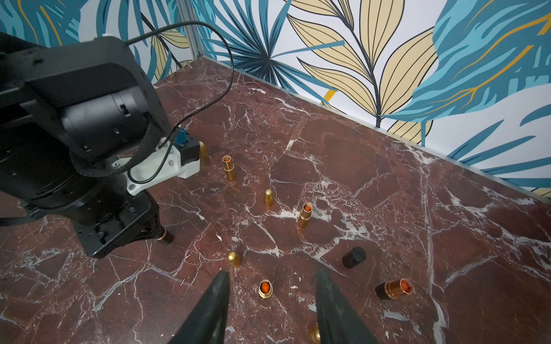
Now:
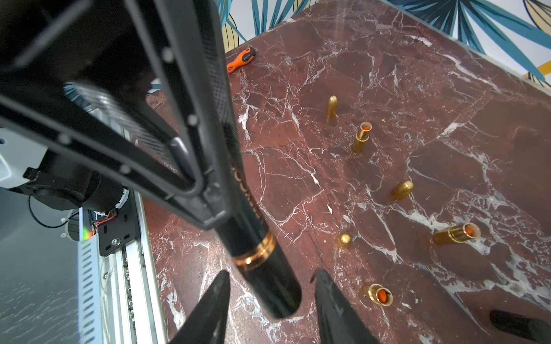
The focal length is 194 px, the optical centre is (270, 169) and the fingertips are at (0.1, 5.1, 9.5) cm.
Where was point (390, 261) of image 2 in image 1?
[275, 258]
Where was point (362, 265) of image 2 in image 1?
[255, 272]
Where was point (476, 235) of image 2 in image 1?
[311, 210]
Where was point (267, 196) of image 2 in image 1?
[155, 252]
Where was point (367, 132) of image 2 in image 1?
[229, 162]
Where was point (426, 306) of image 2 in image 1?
[306, 279]
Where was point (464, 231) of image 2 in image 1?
[304, 210]
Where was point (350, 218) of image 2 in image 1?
[238, 237]
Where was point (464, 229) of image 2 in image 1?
[304, 208]
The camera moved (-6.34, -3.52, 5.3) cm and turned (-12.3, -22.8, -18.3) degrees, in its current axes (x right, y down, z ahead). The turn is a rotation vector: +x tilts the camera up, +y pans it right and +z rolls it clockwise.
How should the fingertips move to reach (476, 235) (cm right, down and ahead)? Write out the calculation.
Same point in image 1: (311, 210)
Lens distortion: small
With the camera's turn undone = (311, 210) rotated by (12.3, 22.8, 18.3) degrees = (389, 197)
Shift in x = 389 − 476 = -87 px
Pixels from centre = 389 − 270 = 119 px
Depth = (focal length × move right − pixels from centre × move ahead) / shift = (194 × (-6.34) − 119 × 5.3) / (-87) = (-1229.96 − 630.7) / (-87) = -1860.66 / (-87) = 21.4 cm
Right of the camera ≈ 22.8 cm
Down from the camera ≈ 6.8 cm
Offset = (right, down, depth) − fingertips = (22.8, 6.8, 21.4) − (0.1, 5.1, 9.5) = (22.7, 1.7, 11.9) cm
Between the fingers? no
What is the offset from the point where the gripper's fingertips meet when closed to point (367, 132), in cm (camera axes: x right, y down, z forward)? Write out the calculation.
Same point in image 1: (229, 162)
Lens distortion: small
With the camera's turn undone = (229, 162) rotated by (12.3, 22.8, 18.3) degrees = (318, 119)
Shift in x = 318 − 367 = -49 px
Pixels from centre = 318 − 270 = 48 px
Depth = (focal length × move right − pixels from centre × move ahead) / shift = (194 × (-6.34) − 48 × 5.3) / (-49) = (-1229.96 − 254.4) / (-49) = -1484.36 / (-49) = 30.3 cm
Right of the camera ≈ 15.3 cm
Down from the camera ≈ -5.5 cm
Offset = (right, down, depth) − fingertips = (15.3, -5.5, 30.3) − (0.1, 5.1, 9.5) = (15.2, -10.6, 20.8) cm
Between the fingers? no
